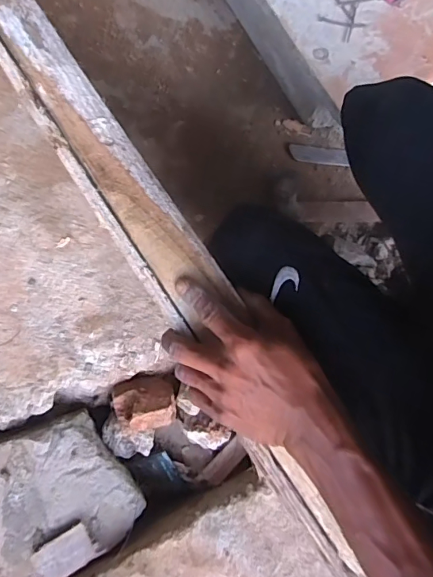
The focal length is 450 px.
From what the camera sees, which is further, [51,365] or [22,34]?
[51,365]

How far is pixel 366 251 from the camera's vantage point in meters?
0.84

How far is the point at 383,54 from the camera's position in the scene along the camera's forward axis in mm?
681

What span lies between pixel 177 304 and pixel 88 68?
565 mm

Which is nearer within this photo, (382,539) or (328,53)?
(382,539)

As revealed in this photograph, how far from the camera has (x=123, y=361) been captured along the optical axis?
2.511 ft

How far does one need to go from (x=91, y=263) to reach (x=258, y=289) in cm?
40.6

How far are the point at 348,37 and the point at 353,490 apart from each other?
24.69 inches

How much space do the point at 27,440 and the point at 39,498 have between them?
85mm

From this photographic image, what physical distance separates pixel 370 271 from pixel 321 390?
0.50 metres

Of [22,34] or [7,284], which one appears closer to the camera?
[22,34]

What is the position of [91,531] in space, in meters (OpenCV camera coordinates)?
(-0.194, 0.355, 0.732)

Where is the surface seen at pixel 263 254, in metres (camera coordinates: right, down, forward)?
(0.044, -0.037, 0.446)

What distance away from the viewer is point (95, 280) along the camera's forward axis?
0.76 metres

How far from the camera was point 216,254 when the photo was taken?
0.44m

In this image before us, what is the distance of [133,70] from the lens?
770mm

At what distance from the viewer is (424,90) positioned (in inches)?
19.81

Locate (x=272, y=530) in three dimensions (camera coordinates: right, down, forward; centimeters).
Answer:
(7.4, 33.8, 73.0)

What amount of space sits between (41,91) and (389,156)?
397 millimetres

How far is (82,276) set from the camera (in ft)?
2.47

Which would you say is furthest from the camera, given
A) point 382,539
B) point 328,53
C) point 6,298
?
point 6,298

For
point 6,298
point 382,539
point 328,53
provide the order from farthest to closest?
1. point 6,298
2. point 328,53
3. point 382,539

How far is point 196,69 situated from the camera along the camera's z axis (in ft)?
2.59
